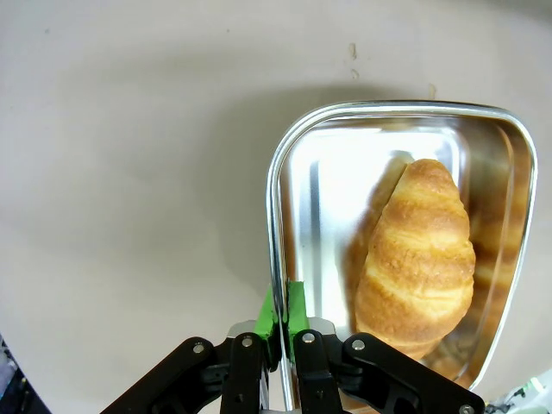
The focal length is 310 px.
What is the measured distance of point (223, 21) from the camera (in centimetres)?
14.7

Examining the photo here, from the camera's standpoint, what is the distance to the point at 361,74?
165mm

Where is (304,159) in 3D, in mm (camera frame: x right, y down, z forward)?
(15, -28, 164)

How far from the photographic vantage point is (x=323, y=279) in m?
0.185

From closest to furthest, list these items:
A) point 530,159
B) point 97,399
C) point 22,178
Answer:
1. point 530,159
2. point 22,178
3. point 97,399

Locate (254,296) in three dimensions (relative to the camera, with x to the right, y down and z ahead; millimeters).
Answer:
(-14, 57, 207)

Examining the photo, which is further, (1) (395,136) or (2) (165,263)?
(2) (165,263)

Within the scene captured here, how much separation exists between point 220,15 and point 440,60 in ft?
0.451

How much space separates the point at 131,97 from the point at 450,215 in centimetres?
18.6

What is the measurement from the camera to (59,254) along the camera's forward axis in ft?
0.597

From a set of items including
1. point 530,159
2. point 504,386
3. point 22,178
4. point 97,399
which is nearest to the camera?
point 530,159

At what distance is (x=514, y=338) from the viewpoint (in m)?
0.279

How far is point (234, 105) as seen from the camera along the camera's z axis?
0.538 feet

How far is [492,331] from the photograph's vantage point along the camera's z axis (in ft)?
0.519

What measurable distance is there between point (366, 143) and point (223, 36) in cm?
9.8

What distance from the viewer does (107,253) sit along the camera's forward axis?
0.608ft

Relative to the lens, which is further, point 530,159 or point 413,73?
point 413,73

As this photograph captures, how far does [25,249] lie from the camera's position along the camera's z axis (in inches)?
6.99

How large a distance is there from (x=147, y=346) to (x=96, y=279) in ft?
0.220

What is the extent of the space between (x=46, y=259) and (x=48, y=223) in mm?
30

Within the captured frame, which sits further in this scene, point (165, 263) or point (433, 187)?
point (165, 263)

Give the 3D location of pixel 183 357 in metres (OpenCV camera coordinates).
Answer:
(-0.031, 0.048, 0.093)

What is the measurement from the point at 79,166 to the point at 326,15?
0.562 ft
